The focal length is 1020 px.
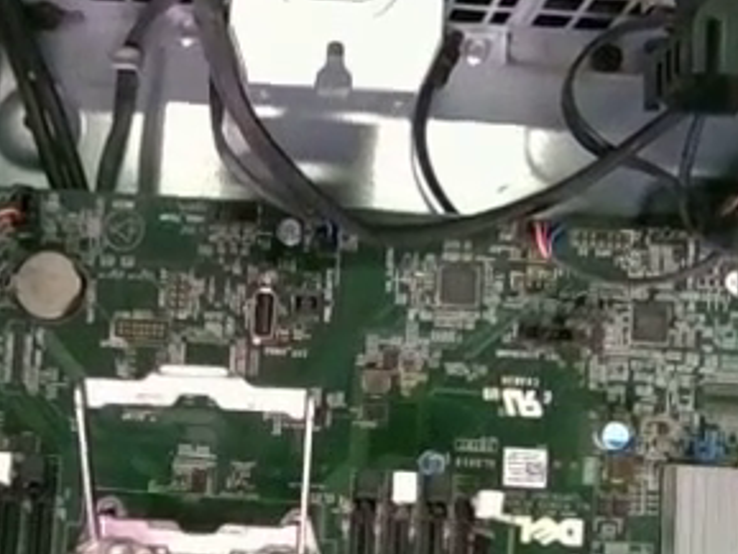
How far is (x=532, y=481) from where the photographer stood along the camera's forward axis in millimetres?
303

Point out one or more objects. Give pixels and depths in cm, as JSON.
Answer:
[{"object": "cpu cover", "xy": [190, 389], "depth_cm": 29.5}, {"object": "motherboard", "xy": [220, 292], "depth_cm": 30.4}]

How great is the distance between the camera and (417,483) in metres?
0.285

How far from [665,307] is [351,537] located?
11.7 centimetres

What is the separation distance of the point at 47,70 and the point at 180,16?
4.6 cm

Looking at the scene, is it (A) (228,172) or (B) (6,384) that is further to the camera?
(A) (228,172)

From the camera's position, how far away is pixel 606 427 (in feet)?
1.007

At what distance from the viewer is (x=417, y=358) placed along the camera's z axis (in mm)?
306

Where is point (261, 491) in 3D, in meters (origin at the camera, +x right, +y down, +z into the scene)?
(-0.032, 0.063, 0.296)

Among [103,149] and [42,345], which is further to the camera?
[103,149]

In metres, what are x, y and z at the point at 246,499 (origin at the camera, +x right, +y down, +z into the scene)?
(-0.036, 0.066, 0.295)

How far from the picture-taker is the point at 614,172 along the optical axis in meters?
0.332

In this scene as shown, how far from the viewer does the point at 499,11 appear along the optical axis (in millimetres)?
320

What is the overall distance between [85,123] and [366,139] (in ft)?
0.298

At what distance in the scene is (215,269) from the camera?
304 millimetres

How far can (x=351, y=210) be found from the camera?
1.024ft

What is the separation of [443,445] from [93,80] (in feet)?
0.530

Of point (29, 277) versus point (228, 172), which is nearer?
point (29, 277)
